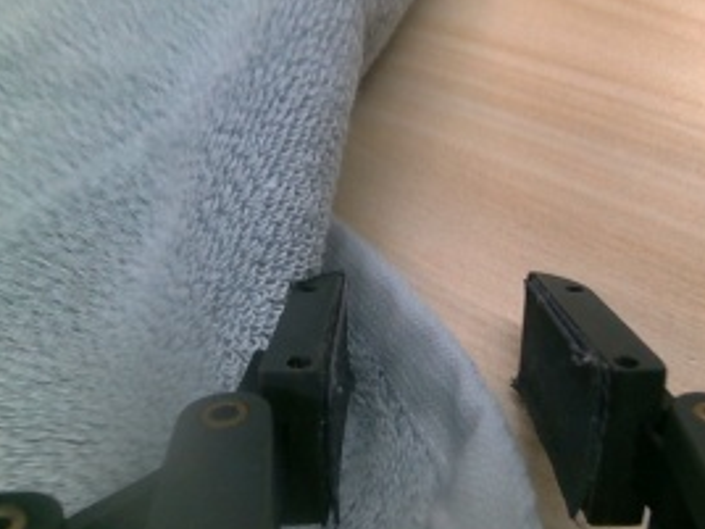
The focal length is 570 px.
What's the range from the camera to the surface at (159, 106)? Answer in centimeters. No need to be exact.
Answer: 15
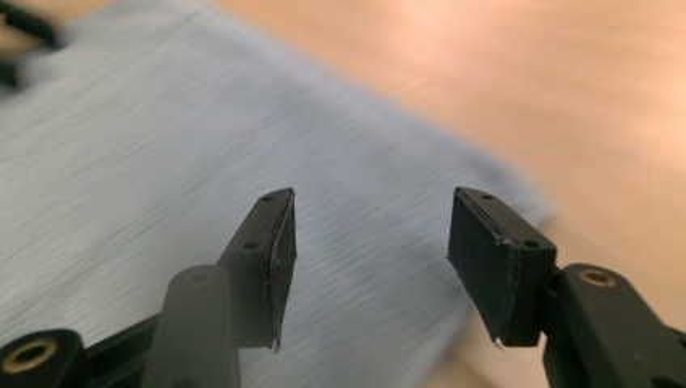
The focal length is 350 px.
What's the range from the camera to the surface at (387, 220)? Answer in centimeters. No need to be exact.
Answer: 14
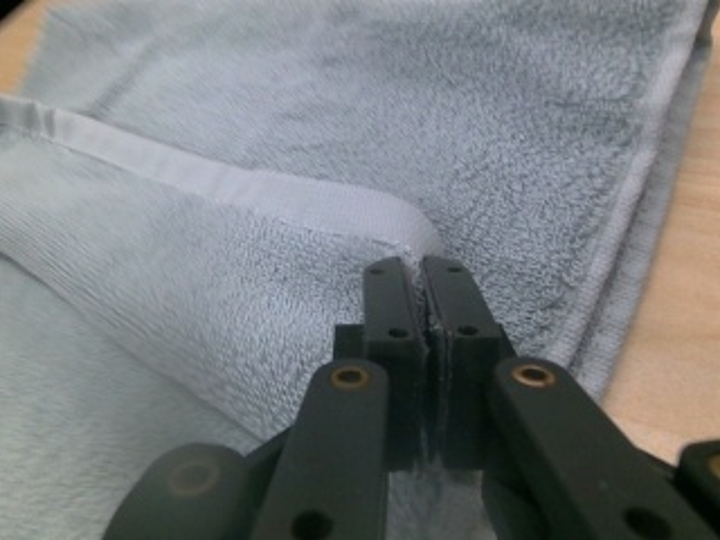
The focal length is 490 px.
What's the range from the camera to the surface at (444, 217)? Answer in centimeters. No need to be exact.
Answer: 13
